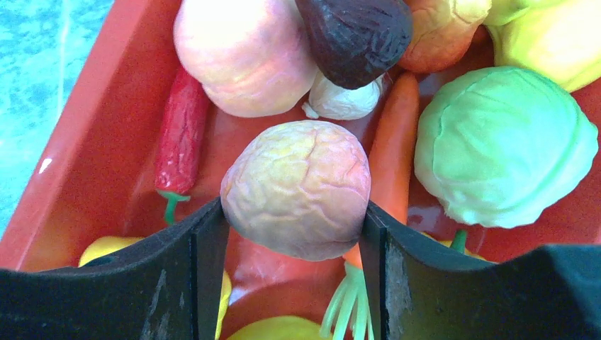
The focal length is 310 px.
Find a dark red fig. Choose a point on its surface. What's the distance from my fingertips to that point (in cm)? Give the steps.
Where the fingertips would meet: pixel (294, 207), depth ~ 14.9 cm
Dark red fig: pixel (359, 30), depth ~ 13.5 cm
Ahead = object depth - fingertip depth = 13.5 - 14.9 = -1.4 cm
Right of the fingertips ~ 2.9 cm
Down from the fingertips ~ -8.0 cm
Total distance = sqrt(ahead**2 + right**2 + down**2) = sqrt((-1.4)**2 + 2.9**2 + (-8.0)**2) = 8.6 cm
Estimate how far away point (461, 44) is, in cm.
19.0
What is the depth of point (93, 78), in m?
0.14
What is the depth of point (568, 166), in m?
0.16
